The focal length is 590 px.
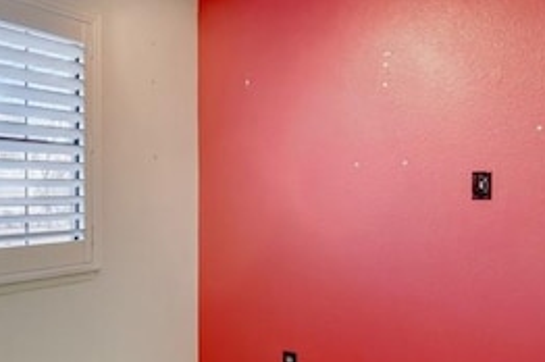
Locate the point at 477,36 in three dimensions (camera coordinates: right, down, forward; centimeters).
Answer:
(85, -62, 280)

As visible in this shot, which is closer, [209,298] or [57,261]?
[57,261]

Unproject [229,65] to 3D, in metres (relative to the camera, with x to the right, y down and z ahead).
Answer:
(-0.26, -0.65, 3.38)

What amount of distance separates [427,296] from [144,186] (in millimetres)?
1456

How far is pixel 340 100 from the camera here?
307 centimetres

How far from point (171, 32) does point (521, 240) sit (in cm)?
199

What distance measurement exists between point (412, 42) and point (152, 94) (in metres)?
1.28

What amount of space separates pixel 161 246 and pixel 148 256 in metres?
0.12

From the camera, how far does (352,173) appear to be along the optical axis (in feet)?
9.94

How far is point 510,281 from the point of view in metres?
2.73

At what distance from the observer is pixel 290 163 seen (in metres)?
3.19

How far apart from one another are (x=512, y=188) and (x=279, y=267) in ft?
3.78

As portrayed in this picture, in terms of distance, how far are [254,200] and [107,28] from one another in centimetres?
121

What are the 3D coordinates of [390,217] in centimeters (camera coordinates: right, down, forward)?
(52, 18, 294)

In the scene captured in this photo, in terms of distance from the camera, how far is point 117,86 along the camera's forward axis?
2830 millimetres

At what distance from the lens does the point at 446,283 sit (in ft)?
9.29

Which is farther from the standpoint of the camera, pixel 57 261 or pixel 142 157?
pixel 142 157

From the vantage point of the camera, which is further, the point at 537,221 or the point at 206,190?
the point at 206,190

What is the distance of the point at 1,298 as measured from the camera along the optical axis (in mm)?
2186

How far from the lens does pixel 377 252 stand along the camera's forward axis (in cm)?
296

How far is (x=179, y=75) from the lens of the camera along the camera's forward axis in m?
3.31
